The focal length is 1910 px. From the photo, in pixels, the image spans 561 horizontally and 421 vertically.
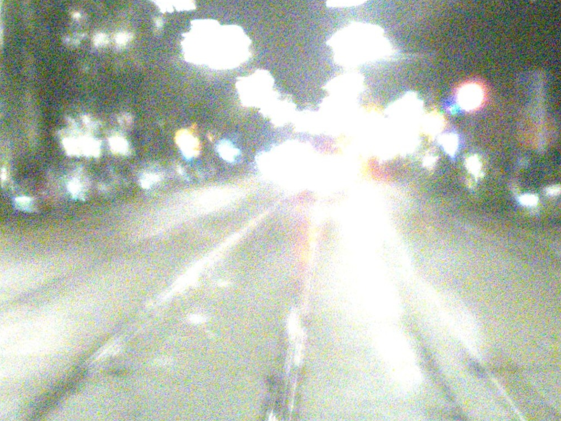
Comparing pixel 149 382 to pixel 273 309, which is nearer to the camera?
pixel 149 382

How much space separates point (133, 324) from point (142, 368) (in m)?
3.78

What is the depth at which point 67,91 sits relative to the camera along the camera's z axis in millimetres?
66676

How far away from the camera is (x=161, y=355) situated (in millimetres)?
14520

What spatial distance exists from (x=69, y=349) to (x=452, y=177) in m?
40.9

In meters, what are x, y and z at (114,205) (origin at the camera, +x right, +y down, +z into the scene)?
(-6.05, -0.18, 69.83)

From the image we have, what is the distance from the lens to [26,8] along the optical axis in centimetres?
5403

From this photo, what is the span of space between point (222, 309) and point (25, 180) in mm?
38851

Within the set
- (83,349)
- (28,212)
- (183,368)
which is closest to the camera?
(183,368)

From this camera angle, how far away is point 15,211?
5217 cm

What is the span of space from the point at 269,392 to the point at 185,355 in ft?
7.99

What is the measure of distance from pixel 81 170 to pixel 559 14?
864 inches

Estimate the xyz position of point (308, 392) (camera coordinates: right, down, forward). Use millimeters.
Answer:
(181, 1139, 12066)

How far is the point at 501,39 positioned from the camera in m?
55.0

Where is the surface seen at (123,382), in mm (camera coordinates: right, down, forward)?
(-1064, 1157, 13041)

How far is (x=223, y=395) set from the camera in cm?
1200

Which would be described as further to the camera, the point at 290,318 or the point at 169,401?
the point at 290,318

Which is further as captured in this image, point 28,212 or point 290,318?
point 28,212

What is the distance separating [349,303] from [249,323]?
2.39 m

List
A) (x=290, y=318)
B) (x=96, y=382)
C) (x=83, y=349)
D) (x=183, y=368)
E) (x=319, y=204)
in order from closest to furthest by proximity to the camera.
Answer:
(x=96, y=382) → (x=183, y=368) → (x=83, y=349) → (x=290, y=318) → (x=319, y=204)

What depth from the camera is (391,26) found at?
181ft

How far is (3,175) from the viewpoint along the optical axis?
56.9m

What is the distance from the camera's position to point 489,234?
55.4m
